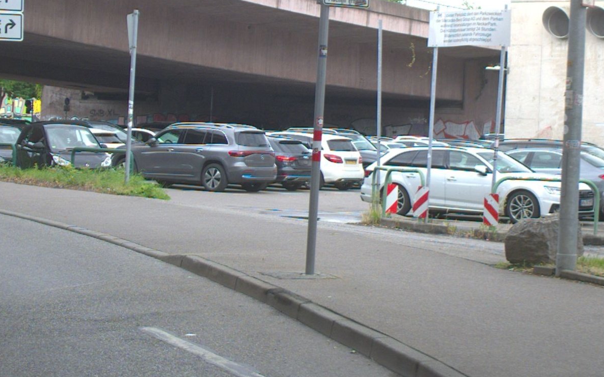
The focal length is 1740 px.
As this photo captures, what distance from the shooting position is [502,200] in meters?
27.1

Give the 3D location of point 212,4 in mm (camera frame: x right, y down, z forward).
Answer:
(-3395, -6892, 65419)

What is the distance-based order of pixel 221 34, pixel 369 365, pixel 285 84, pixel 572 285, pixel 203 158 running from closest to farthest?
pixel 369 365 < pixel 572 285 < pixel 203 158 < pixel 221 34 < pixel 285 84

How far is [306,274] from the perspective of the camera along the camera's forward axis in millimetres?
15580

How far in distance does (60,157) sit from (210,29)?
31.9 meters

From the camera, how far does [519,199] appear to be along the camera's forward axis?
27130 millimetres

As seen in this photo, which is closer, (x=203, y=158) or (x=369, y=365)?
(x=369, y=365)

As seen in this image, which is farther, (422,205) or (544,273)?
(422,205)

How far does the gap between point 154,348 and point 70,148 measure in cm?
2672

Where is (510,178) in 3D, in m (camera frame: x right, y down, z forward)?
(3.96, -0.19, 33.15)

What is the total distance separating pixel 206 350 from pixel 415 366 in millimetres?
1959

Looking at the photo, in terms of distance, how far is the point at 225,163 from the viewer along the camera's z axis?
43195 millimetres

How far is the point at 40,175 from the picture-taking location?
110 feet

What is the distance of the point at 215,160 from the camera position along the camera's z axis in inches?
1700

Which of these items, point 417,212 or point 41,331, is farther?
point 417,212

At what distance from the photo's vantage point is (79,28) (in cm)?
6161

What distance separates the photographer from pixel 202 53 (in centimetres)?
6800

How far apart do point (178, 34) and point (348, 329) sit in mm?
55481

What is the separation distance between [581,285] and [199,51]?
53.0m

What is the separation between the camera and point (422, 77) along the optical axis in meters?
79.9

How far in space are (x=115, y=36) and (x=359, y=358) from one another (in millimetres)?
53153

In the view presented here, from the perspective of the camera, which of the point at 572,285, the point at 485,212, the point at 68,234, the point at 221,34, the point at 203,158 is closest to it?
the point at 572,285

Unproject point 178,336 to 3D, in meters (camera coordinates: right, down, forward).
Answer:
(-0.87, 1.04, 12.22)
